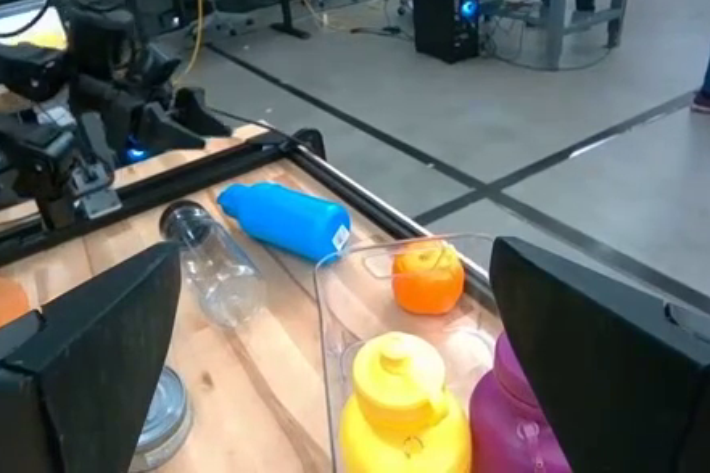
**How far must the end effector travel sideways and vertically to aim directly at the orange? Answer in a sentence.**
Lining up the fingers on the orange means moving them 120 mm to the right and 217 mm down.

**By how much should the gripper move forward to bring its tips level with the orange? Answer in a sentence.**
The approach depth from the fingertips to the orange is about 359 mm.

